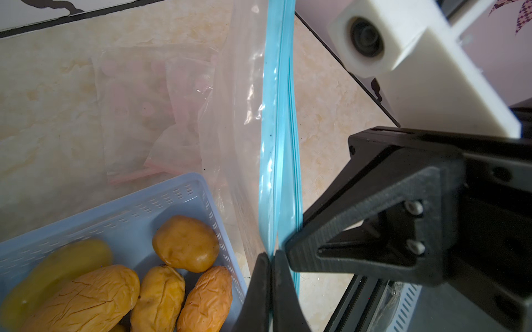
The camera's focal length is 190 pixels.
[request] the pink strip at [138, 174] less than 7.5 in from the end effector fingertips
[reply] no
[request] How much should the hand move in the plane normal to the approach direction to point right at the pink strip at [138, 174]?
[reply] 8.2 in to the left, 2.7 in down
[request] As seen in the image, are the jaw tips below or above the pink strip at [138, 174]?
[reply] below
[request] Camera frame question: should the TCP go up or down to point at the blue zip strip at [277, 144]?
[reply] up
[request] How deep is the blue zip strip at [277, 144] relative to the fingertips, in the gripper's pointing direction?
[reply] about 0.4 in
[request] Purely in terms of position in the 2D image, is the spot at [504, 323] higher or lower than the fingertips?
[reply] lower
